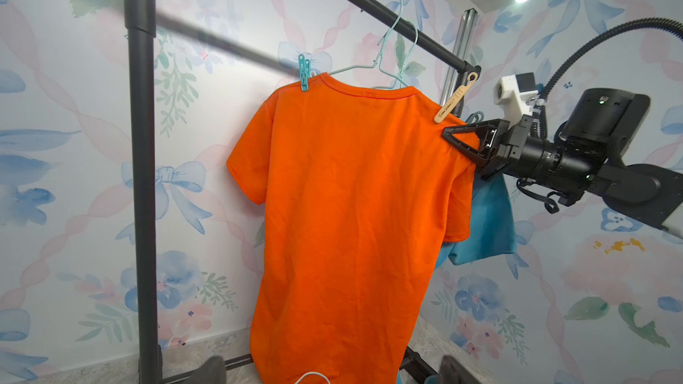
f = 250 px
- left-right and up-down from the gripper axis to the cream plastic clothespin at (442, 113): Right by 17.2 centimetres and up by 4.9 centimetres.
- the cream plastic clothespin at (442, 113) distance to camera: 39.7 centimetres.
